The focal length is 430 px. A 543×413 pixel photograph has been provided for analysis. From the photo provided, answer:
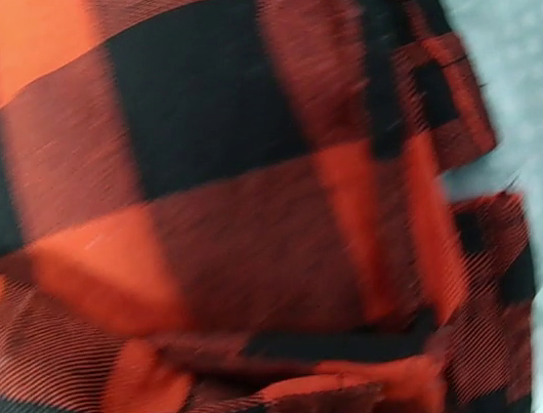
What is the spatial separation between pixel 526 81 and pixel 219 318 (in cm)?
9.3

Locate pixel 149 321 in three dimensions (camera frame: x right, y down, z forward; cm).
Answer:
(-2.8, 2.6, 9.3)

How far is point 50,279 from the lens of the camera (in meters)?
0.096

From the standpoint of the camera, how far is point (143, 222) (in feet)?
0.299

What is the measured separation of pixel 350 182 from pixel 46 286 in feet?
0.252

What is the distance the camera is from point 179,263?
3.58 inches

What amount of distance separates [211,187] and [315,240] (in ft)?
0.078

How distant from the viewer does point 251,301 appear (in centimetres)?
9.0

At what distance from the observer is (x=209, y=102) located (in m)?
0.087

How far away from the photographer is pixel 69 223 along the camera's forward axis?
94 mm

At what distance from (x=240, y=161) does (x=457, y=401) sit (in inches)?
2.90

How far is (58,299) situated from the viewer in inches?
3.78

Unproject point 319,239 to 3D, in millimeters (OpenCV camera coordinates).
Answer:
(10, 7, 88)

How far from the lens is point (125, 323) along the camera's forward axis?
3.71 inches

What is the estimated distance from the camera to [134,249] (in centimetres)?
9.2

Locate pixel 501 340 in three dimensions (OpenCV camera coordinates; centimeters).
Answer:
(5.5, 3.0, 8.8)

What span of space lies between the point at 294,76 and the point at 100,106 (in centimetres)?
4.4
